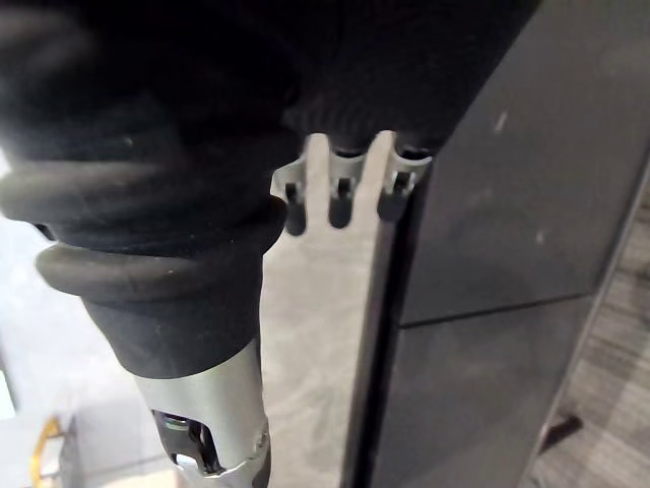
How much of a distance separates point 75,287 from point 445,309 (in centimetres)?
31.1

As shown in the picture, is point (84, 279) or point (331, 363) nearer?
point (84, 279)

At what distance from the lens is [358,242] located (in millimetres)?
236

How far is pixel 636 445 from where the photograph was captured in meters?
0.519

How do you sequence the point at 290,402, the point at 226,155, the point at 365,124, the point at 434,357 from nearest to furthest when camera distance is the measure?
1. the point at 226,155
2. the point at 365,124
3. the point at 290,402
4. the point at 434,357

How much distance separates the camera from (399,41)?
55 millimetres

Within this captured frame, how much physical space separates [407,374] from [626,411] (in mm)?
528

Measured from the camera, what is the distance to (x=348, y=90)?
2.57 inches

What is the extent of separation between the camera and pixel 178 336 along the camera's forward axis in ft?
0.200

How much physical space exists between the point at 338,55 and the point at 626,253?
0.696 m

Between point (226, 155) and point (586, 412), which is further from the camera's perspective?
point (586, 412)

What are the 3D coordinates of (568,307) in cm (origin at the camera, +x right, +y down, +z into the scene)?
(34.8, 7.3, 42.4)

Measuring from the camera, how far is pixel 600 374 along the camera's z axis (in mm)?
565

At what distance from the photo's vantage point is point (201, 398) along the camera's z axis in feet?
0.221

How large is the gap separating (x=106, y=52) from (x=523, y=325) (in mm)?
467

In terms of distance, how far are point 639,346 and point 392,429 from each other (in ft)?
1.634

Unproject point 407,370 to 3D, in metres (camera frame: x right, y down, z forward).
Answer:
(0.092, 0.118, 0.313)

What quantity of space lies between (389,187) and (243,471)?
13.8cm

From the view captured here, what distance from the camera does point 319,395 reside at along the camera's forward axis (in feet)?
0.885

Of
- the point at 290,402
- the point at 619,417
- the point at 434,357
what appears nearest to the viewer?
the point at 290,402

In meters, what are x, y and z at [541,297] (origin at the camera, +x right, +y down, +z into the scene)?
(0.281, 0.053, 0.384)

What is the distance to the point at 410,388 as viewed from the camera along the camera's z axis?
32.7 cm

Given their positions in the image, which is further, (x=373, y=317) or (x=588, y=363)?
(x=588, y=363)
